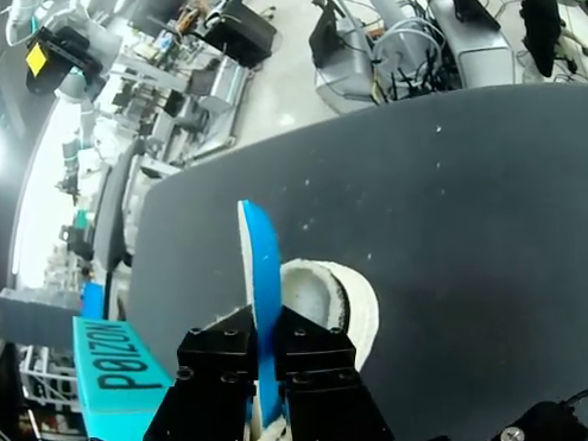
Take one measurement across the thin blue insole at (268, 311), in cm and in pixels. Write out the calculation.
True size ≈ 1.2 cm
Endpoints: (252, 313), (281, 310)
Size in the image = √((281 − 252)² + (313 − 310)²) = 29 px
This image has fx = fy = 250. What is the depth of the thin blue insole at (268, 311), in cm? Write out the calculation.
Distance = focal length × true size ÷ size in the image = 250 × 1.2 ÷ 29 = 10.3 cm
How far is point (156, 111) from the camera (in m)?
3.275
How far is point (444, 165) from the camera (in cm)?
13.9
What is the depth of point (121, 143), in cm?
404.0
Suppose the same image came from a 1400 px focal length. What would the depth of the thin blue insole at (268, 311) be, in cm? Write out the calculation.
Distance = focal length × true size ÷ size in the image = 1400 × 1.2 ÷ 29 = 57.9 cm
